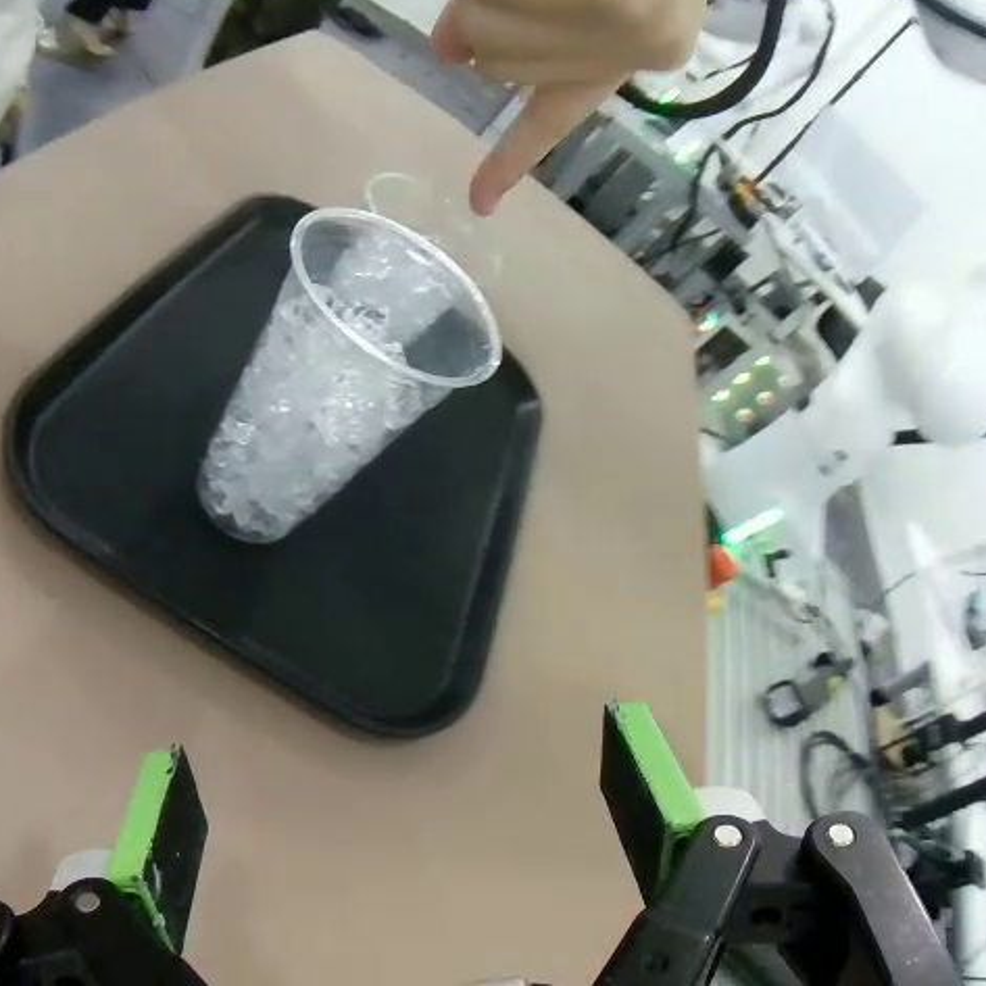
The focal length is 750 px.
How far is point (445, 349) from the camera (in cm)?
31.0
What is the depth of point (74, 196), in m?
0.410
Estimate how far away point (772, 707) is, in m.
0.760
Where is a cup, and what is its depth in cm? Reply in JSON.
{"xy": [309, 438], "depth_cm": 29.2}
